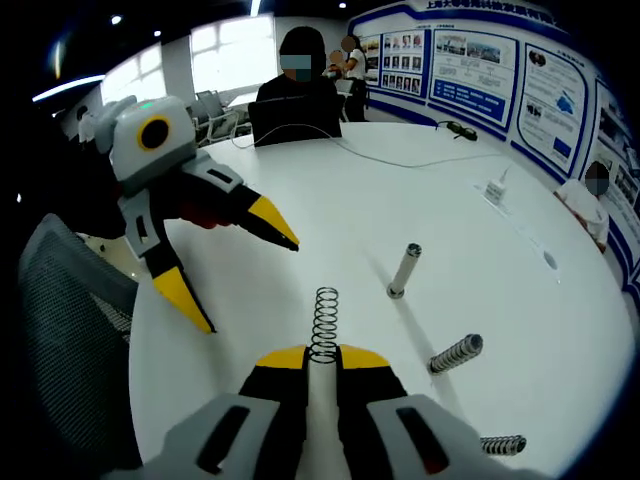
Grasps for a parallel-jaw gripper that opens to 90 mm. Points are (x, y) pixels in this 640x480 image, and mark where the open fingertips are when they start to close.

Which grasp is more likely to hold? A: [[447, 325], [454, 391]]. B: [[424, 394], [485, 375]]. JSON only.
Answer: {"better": "A", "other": "slips"}

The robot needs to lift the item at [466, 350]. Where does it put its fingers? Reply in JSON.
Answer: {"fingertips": [[448, 333], [457, 382]]}

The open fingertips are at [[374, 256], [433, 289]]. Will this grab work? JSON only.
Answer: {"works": true}

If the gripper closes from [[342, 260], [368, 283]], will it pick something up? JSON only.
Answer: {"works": false, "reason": "misses"}

